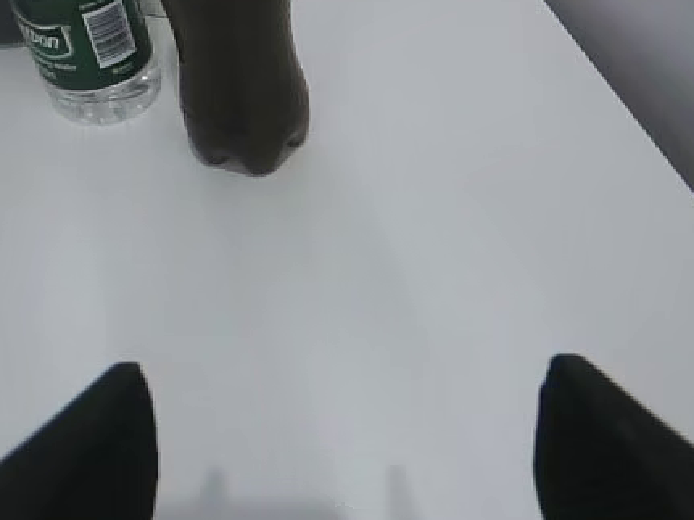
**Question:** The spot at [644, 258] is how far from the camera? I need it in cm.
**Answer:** 33.5 centimetres

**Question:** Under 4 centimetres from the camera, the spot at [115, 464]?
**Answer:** no

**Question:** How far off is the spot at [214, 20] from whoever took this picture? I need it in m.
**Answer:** 0.301 metres

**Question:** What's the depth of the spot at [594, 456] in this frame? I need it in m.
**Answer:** 0.097 metres

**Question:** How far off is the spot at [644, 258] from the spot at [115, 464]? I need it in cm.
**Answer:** 28.2 centimetres

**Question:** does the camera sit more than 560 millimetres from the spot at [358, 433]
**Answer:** no

